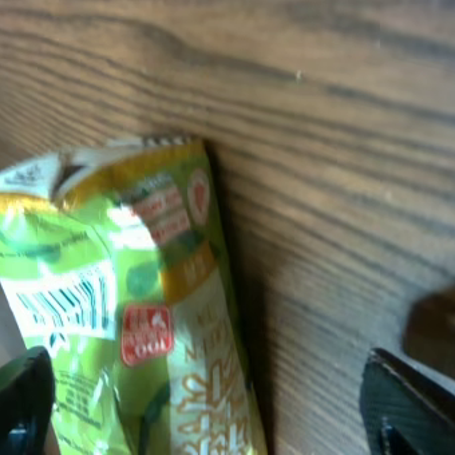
Q1. Would the green packet located at (99,221) remain out of reach after the fingertips travel 3.5 inches straight toward it?
A1. no

Q2. What 3D move in camera directions (left/right, up/down, forward/back) takes the green packet located at (99,221) to the position of the barcode located at (64,303)?
A2. left by 0.4 inches; down by 0.8 inches; forward by 0.4 inches

